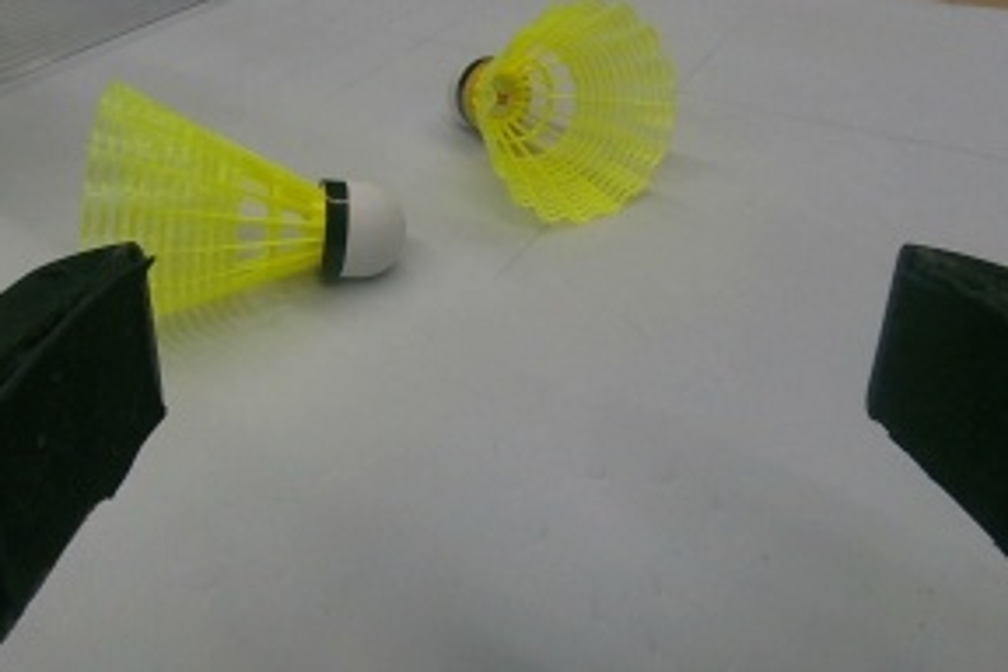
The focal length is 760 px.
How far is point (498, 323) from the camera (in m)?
0.20
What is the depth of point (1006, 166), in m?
0.25
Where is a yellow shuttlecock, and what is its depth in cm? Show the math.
Location: (568, 103)
Edge pixels: (522, 28), (638, 190)
Span in the image = √((638 − 522)² + (190 − 28)²) = 199 px
True span ≈ 6.1 cm
Distance = focal length × true span ÷ span in the image = 760 × 6.1 ÷ 199 = 23.3 cm
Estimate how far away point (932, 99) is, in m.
0.28
